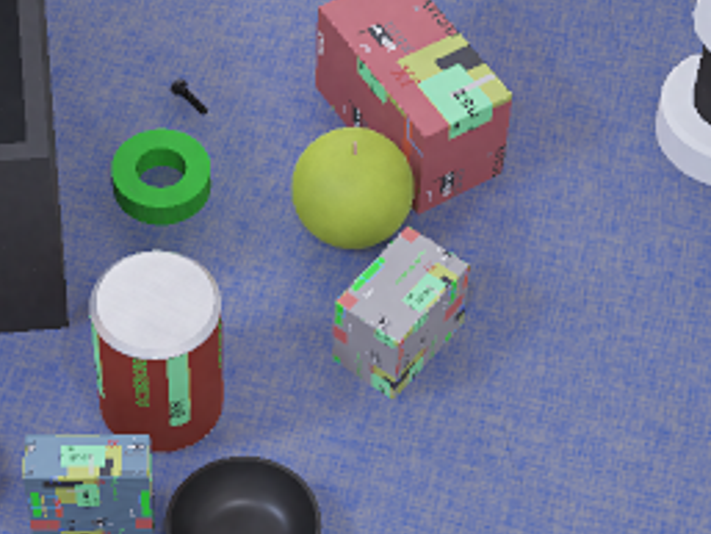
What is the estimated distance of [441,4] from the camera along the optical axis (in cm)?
160.6

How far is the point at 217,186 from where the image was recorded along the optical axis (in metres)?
1.509

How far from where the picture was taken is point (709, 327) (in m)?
1.459

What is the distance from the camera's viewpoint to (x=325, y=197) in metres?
1.435

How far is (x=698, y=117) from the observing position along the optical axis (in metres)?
1.511

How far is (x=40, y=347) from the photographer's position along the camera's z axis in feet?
4.705

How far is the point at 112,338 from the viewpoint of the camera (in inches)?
51.56

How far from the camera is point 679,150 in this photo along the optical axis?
151.3 centimetres
